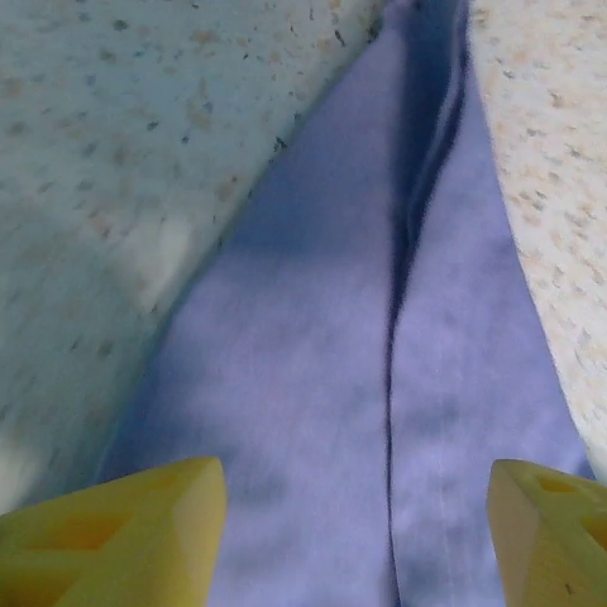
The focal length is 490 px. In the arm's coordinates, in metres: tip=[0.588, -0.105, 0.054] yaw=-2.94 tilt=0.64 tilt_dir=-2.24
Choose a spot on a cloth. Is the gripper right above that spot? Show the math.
Cloth: pixel (353, 354)
Spot straight below the gripper: (284, 427)
Gap right in the picture ~ 0.020 m
Gap up in the picture ~ 0.017 m
Picture right, in the arm's axes = (cos(yaw), sin(yaw)) = (cos(-2.94), sin(-2.94)) = (-0.980, -0.200)
Picture up, in the arm's axes = (-sin(yaw), cos(yaw)) = (0.200, -0.980)
Move = gap right * picture right + gap up * picture up = 0.020 * (-0.980, -0.200) + 0.017 * (0.200, -0.980) = (-0.016, -0.021) m
Target = tip + move = (0.588, -0.105) + (-0.016, -0.021) = (0.572, -0.126) m
Length of the move = sqrt((-0.016)**2 + (-0.021)**2) = 0.026 m
Lined up (within 0.02 m)? 0.026 >= 0.02, so no
